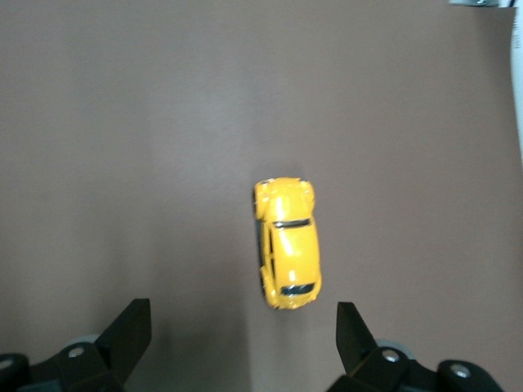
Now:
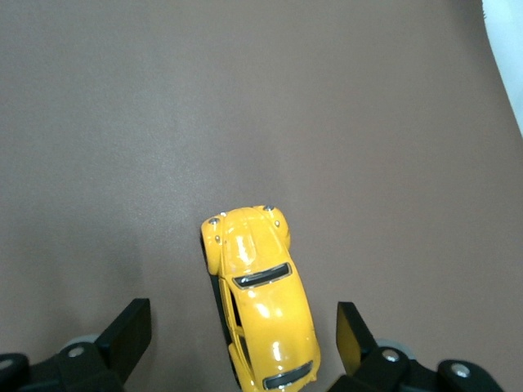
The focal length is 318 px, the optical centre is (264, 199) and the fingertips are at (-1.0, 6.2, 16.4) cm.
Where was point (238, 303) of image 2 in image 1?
[273, 238]
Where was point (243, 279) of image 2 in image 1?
[279, 223]
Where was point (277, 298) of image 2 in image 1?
[298, 239]
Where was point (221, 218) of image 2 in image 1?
[270, 182]
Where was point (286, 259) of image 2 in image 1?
[308, 216]
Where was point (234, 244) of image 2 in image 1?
[276, 201]
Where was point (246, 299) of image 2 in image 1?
[278, 235]
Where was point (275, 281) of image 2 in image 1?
[299, 228]
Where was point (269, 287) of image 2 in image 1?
[295, 231]
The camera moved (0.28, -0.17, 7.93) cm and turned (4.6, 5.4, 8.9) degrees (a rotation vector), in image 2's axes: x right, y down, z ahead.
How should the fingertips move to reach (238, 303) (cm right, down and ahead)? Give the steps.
Match in image 1: (273, 238)
Lens distortion: small
With the camera's turn undone = (273, 238) rotated by (-4.6, -5.4, -8.9) degrees = (251, 265)
Parallax in y = 265 - 303 = -38 px
Pixels from centre = 265 - 199 = 66 px
Depth = (focal length · move down - pixels from centre · move ahead) / parallax = (318 · (-0.17) - 66 · 7.93) / (-38) = (-54.06 - 523.38) / (-38) = -577.44 / (-38) = 15.2 cm
Right of the camera = (x - centre x) · depth / focal length = (238 - 264) · 15.2 / 318 = -1.2 cm
Down from the camera = (y - centre y) · depth / focal length = (303 - 199) · 15.2 / 318 = 5.0 cm
Offset = (right, down, depth) - fingertips = (-1.2, 5.0, 15.2) - (-1.0, 6.2, 16.4) = (-0.2, -1.2, -1.2) cm
Between the fingers? maybe
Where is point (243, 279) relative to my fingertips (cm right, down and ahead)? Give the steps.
Match in image 1: (279, 223)
Lens distortion: small
With the camera's turn undone = (279, 223) rotated by (-4.6, -5.4, -8.9) degrees = (255, 248)
Parallax in y = 248 - 279 = -31 px
Pixels from centre = 248 - 199 = 49 px
Depth = (focal length · move down - pixels from centre · move ahead) / parallax = (318 · (-0.17) - 49 · 7.93) / (-31) = (-54.06 - 388.57) / (-31) = -442.63 / (-31) = 14.3 cm
Right of the camera = (x - centre x) · depth / focal length = (243 - 264) · 14.3 / 318 = -0.9 cm
Down from the camera = (y - centre y) · depth / focal length = (279 - 199) · 14.3 / 318 = 3.6 cm
Offset = (right, down, depth) - fingertips = (-0.9, 3.6, 14.3) - (-1.0, 6.2, 16.4) = (0.1, -2.6, -2.1) cm
Between the fingers? no
